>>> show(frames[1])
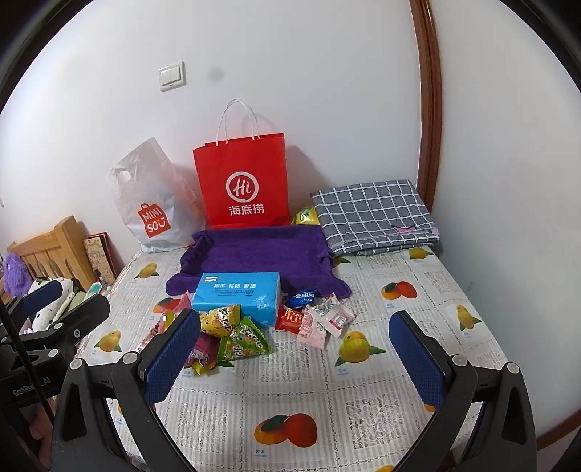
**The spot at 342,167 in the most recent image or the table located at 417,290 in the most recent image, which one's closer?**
The nearer one is the table located at 417,290 in the most recent image.

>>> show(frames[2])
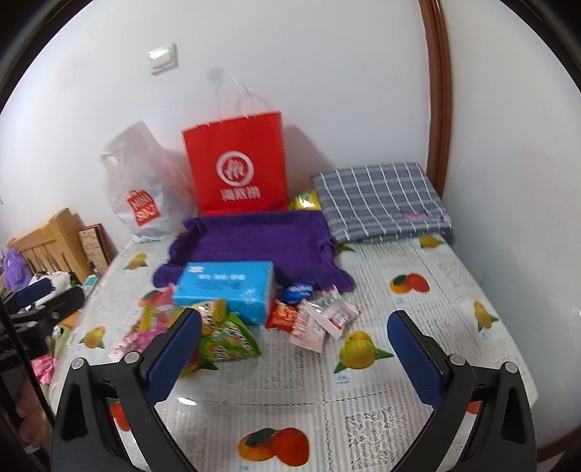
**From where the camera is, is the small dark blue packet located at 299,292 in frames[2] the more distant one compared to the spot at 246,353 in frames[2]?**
yes

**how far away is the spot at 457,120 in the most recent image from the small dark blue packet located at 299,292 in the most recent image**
Around 641 mm.

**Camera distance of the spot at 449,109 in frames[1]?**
The spot at 449,109 in frames[1] sits about 459 mm away.

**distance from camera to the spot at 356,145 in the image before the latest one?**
The depth is 622 mm.

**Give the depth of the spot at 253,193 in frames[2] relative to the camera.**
Its depth is about 520 mm.

